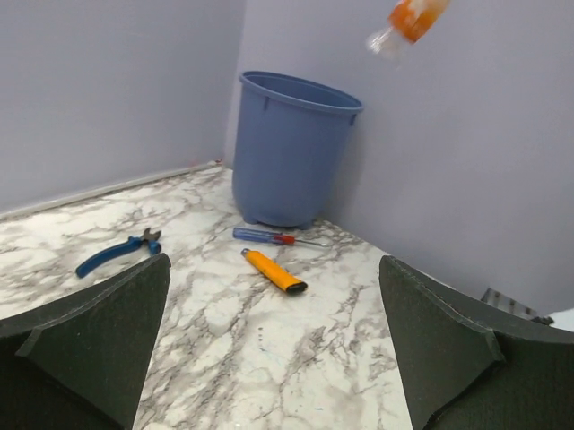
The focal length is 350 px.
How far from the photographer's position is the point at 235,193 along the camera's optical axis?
2.413 ft

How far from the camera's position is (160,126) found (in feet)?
2.580

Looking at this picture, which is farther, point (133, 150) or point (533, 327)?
point (133, 150)

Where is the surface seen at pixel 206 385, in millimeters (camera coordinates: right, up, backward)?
(-97, -195, -409)

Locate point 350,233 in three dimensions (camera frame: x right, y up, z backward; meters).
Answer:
(0.138, -0.032, -0.807)

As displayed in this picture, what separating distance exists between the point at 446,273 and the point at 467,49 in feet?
1.454

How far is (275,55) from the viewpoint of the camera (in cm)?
82.0

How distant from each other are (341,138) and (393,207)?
0.220 meters

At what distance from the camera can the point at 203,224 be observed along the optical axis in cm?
69.4

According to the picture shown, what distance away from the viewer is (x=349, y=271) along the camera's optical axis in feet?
2.202

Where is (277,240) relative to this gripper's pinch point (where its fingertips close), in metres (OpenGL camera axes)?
(-0.018, -0.023, -0.541)

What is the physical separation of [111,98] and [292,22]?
16.43 inches

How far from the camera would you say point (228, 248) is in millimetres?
646

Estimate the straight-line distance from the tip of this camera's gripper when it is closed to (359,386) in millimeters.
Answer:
380

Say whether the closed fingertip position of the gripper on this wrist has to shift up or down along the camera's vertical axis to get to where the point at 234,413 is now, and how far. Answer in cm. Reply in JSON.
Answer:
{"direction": "down", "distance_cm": 19.7}

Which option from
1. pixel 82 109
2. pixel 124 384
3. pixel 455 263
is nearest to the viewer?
pixel 124 384

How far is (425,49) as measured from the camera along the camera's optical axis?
25.58 inches

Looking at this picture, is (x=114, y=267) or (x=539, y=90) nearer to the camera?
(x=114, y=267)

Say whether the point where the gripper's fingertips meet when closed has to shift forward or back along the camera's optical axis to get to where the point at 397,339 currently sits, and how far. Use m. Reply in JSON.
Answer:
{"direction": "back", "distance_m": 0.024}

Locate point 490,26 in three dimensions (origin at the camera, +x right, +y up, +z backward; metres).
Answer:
(0.338, 0.326, -0.586)

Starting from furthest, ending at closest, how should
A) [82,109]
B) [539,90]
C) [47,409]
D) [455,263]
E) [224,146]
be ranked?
[224,146], [455,263], [82,109], [539,90], [47,409]

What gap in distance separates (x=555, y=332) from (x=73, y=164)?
2.498 ft

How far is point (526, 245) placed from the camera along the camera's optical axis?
66.0 centimetres

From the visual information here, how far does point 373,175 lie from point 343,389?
47.3 cm

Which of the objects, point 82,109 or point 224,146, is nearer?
point 82,109

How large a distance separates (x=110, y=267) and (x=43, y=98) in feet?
0.993

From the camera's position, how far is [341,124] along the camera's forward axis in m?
0.628
